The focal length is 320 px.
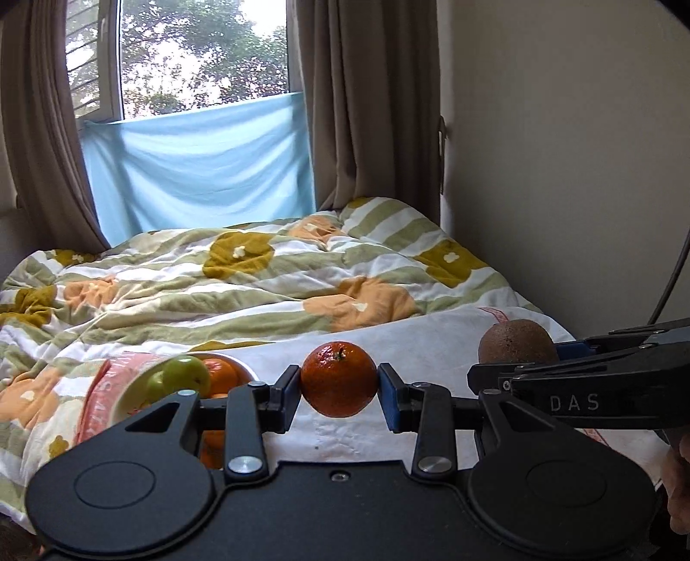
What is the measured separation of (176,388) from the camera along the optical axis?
28.8cm

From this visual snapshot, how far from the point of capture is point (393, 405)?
0.112 metres

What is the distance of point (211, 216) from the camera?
4.873ft

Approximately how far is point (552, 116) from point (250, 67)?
130.1 cm

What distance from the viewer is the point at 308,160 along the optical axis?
4.828 feet

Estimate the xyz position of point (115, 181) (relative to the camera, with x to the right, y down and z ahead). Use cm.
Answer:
(-113.3, -60.0, 125.4)

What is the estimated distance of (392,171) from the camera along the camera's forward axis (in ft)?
4.389

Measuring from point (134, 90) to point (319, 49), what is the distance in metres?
0.925

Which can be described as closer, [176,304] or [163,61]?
[176,304]

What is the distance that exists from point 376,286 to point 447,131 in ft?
3.100

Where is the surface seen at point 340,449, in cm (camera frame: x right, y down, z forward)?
(0.1, 15.7, 31.3)

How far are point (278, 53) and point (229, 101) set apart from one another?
0.339m

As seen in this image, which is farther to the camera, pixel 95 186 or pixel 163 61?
pixel 95 186

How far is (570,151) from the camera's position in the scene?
68.7cm

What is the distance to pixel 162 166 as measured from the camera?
130.0 cm

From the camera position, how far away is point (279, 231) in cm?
125.0

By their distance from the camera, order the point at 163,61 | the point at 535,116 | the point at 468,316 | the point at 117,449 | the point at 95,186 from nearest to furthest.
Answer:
the point at 117,449 → the point at 468,316 → the point at 535,116 → the point at 163,61 → the point at 95,186
